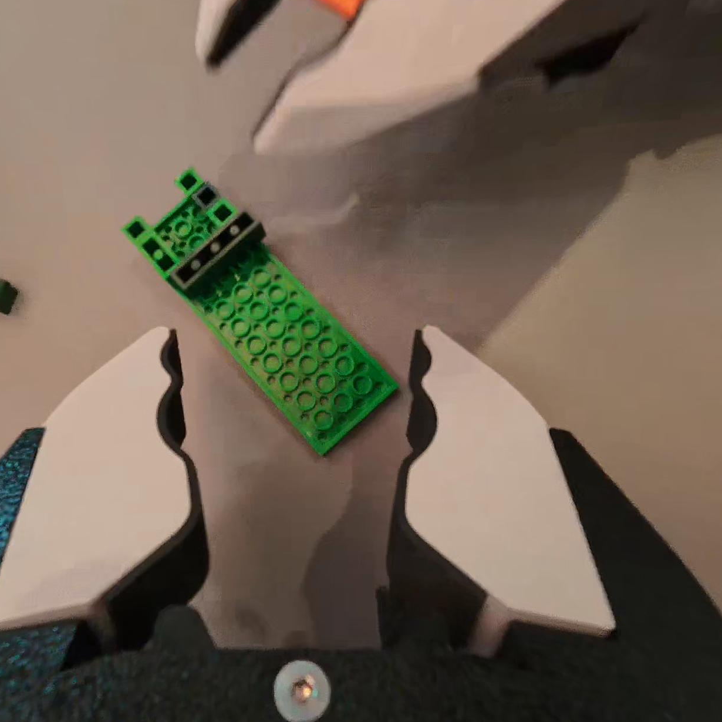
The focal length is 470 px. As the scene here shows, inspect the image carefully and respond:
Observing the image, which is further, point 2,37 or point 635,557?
point 2,37

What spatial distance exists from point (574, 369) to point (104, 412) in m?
0.133

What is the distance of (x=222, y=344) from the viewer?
153 mm

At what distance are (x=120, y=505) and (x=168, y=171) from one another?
136mm

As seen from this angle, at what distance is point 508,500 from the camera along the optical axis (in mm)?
80

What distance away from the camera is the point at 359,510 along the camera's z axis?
145mm

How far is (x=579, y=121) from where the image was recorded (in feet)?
0.560

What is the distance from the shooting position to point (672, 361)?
0.156 m

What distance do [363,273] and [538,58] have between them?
0.078 meters

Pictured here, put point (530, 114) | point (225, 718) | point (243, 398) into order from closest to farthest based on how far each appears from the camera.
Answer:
point (225, 718) < point (243, 398) < point (530, 114)

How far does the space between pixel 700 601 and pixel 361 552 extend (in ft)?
0.295

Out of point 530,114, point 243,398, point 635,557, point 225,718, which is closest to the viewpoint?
point 225,718

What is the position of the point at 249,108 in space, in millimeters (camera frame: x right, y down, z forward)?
(-42, -93, 170)

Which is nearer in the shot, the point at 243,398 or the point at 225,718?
the point at 225,718

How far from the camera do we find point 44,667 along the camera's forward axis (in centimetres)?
5.0

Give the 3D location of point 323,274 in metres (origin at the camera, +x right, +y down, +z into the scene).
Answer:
(-0.014, -0.029, 0.159)

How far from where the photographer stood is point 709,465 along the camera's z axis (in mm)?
150

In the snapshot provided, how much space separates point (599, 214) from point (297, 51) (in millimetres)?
121

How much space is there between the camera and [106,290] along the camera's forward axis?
0.156 meters

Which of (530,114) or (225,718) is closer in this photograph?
(225,718)

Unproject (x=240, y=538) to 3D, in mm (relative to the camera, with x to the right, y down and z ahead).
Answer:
(-38, 55, 142)

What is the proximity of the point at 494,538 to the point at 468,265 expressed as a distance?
105 millimetres

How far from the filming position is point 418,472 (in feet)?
0.272
